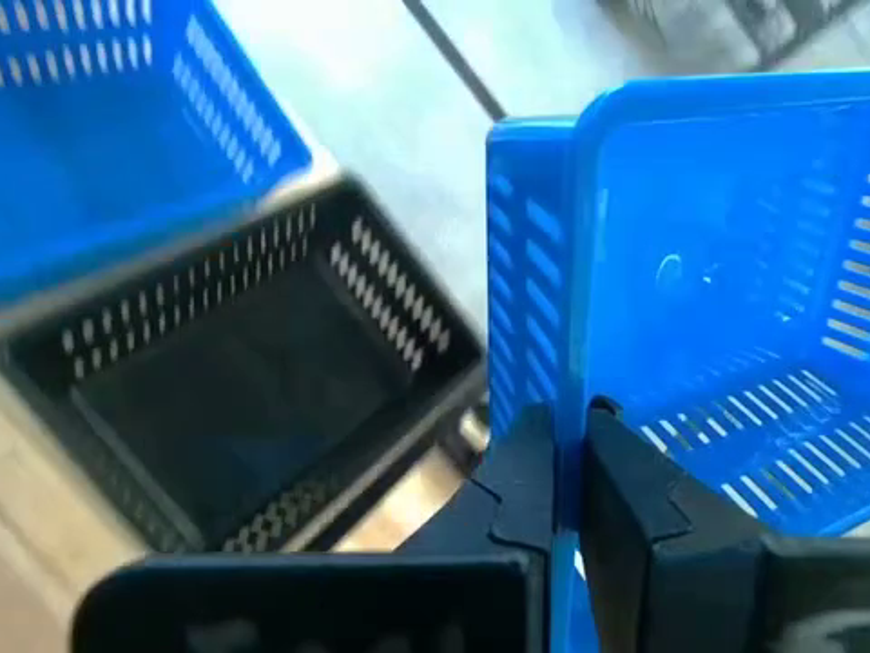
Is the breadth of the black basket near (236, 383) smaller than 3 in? No.
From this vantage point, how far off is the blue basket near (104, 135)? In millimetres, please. Around 278 mm.
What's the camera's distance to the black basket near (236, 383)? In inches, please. Around 10.8 in.
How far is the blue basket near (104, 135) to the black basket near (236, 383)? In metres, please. Around 0.135 m.
